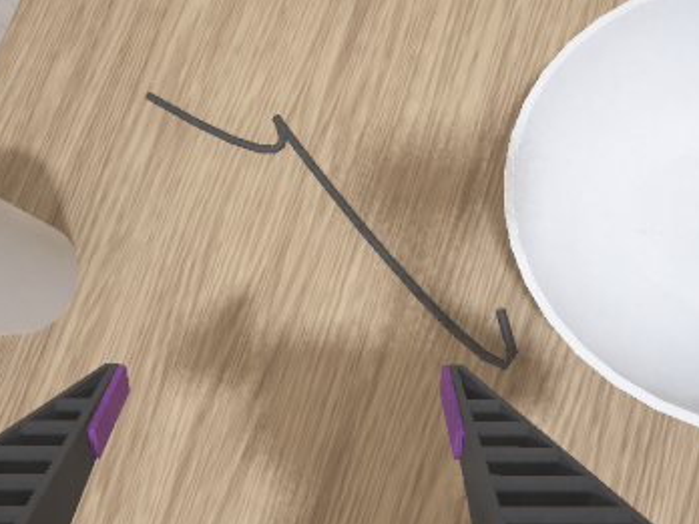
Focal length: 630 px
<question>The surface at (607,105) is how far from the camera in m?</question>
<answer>0.237</answer>
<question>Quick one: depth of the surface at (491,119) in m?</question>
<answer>0.269</answer>
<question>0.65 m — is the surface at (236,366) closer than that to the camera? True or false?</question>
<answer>True.</answer>
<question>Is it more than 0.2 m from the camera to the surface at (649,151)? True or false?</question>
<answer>True.</answer>
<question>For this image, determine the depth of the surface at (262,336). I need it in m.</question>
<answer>0.277</answer>
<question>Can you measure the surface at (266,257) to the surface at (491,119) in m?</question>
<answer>0.115</answer>
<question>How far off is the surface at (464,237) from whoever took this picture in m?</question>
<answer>0.262</answer>
